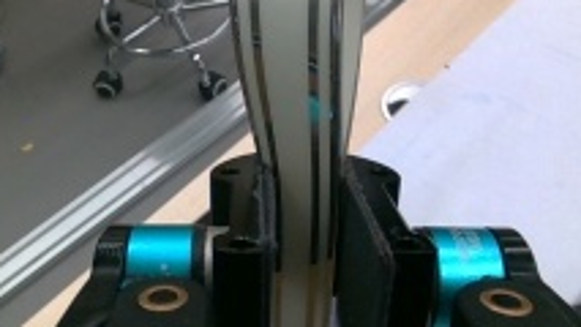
- Which sits closer to the camera, the spot at column 94, row 34 or the spot at column 320, row 64, in this frame?
- Of the spot at column 94, row 34 and the spot at column 320, row 64, the shallower in depth is the spot at column 320, row 64.
- Which sits closer to the camera, the spot at column 102, row 77 or the spot at column 25, row 298, in this frame?
- Of the spot at column 102, row 77 and the spot at column 25, row 298, the shallower in depth is the spot at column 25, row 298.
- Which sits closer to the camera, the spot at column 328, row 23 or the spot at column 445, row 121, in this frame?
- Of the spot at column 328, row 23 and the spot at column 445, row 121, the shallower in depth is the spot at column 328, row 23.
- Would you say the spot at column 184, row 94 lies more than 3000 millimeters from where the camera is? (yes/no)
- no
- How far off is the spot at column 102, row 77 from the spot at column 445, row 121, in millimetres?
- The actual distance between the spot at column 445, row 121 and the spot at column 102, row 77 is close to 1025 millimeters.
